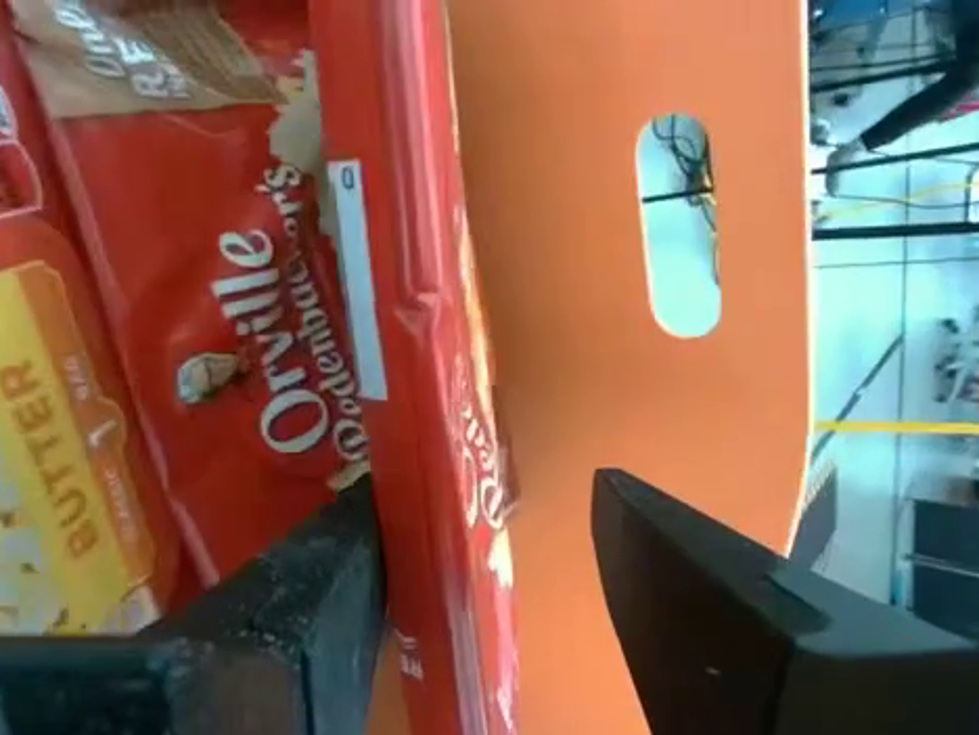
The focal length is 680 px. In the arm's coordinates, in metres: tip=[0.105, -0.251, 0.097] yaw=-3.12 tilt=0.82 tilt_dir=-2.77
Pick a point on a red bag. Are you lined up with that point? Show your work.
Red bag: pixel (381, 40)
Where the gripper would land, going straight down: (307, 451)
Error right in the picture ≈ -0.032 m (measured parallel to the ground, though from here the point appears right of the landing spot)
Error up in the picture ≈ 0.059 m
Picture right, in the arm's axes = (cos(yaw), sin(yaw)) = (cos(-3.12), sin(-3.12)) = (-1.000, -0.022)
Picture up, in the arm's axes = (-sin(yaw), cos(yaw)) = (0.022, -1.000)
Move = error right * picture right + error up * picture up = -0.032 * (-1.000, -0.022) + 0.059 * (0.022, -1.000) = (0.033, -0.058) m
Target = tip + move = (0.105, -0.251) + (0.033, -0.058) = (0.138, -0.309) m
Length of the move = sqrt(0.033^2 + (-0.058)^2) = 0.067 m
Lined up (within 0.02 m)? 0.067 >= 0.02, so no
